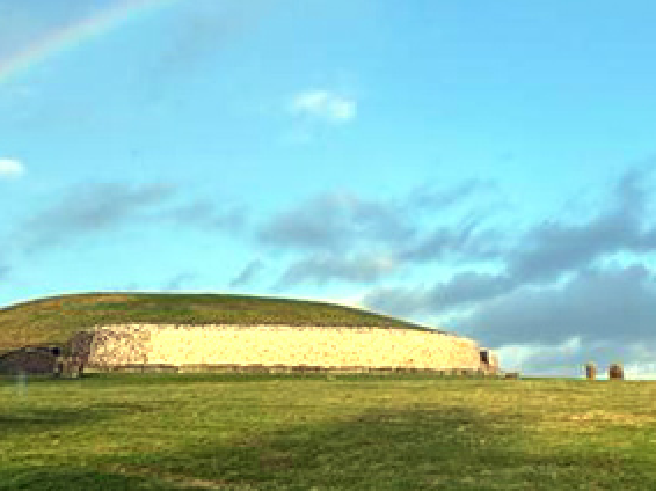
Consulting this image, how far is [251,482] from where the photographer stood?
24.0 m

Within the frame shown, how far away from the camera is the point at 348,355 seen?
7843cm

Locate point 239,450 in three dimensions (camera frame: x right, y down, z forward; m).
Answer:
(-2.37, 5.76, 29.03)

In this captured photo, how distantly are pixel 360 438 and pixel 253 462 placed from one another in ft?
15.4

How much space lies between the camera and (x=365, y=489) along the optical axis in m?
22.3

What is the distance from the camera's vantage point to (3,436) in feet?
111

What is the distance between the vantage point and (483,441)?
2935 cm

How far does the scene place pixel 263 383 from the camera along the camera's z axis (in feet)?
191

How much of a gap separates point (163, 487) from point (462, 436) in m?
10.4

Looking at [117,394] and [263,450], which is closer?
[263,450]

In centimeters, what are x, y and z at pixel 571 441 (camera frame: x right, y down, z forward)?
(714, 573, 2881)

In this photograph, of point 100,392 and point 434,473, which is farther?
point 100,392

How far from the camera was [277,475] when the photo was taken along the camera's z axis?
81.1 feet

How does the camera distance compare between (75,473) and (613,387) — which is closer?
(75,473)

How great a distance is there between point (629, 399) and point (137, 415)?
2102cm

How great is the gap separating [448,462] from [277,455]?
198 inches

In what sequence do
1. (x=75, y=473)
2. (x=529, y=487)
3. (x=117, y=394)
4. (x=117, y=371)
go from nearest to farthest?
1. (x=529, y=487)
2. (x=75, y=473)
3. (x=117, y=394)
4. (x=117, y=371)

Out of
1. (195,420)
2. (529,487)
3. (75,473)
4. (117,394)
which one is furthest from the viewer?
(117,394)

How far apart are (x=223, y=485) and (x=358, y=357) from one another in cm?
5532

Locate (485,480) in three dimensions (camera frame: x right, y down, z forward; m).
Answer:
(3.62, 5.32, 22.64)

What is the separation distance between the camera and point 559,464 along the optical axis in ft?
80.3

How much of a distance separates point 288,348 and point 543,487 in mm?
56103

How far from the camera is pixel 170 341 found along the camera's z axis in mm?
74534
